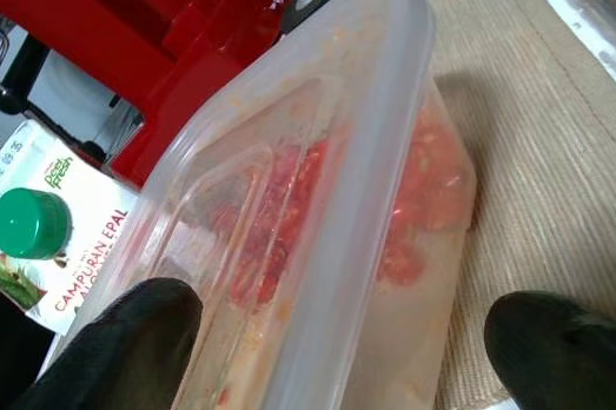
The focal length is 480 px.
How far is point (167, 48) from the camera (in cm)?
37.3
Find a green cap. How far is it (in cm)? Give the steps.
Position in the image: (31, 223)
Endpoints: (31, 190), (31, 258)
Apparent size = 258 - 190 = 68 px
True size ~ 3.0 cm
Distance from the camera = focal length * true size / apparent size = 480 * 3.0 / 68 = 21.2 cm
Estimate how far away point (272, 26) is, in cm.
38.3
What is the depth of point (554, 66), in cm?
14.0
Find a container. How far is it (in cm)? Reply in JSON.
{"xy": [245, 225], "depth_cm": 13.6}
